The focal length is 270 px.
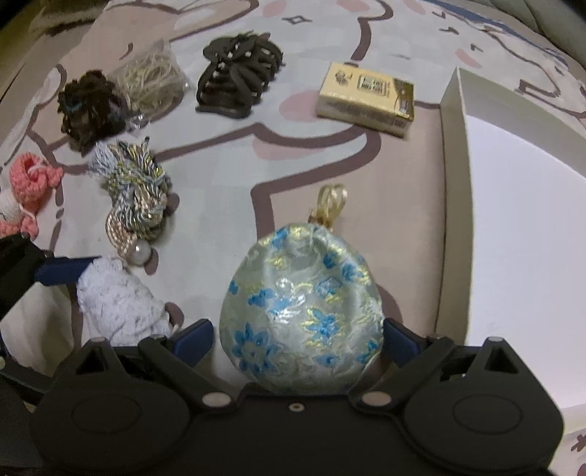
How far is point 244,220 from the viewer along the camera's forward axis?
176mm

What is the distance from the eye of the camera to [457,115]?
0.516 feet

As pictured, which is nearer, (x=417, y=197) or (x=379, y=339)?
(x=379, y=339)

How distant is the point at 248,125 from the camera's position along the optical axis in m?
0.198

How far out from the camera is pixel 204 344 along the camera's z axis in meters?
0.120

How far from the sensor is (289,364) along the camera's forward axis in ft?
0.365

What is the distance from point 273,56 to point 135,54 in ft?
0.767

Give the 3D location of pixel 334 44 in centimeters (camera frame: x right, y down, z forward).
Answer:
(3.7, -22.2, 22.4)

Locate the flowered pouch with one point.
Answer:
[300, 311]

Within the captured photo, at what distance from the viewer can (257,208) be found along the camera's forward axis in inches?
7.01

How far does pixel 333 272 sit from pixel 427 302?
82mm

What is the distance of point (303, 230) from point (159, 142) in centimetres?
16.7

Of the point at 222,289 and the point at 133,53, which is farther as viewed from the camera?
the point at 133,53

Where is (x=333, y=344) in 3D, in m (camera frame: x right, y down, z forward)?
(0.014, 0.039, 0.112)

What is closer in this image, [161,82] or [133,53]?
[161,82]

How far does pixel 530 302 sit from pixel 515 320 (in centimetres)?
2.4

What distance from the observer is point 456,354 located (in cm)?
7.7

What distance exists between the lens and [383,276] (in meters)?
0.167
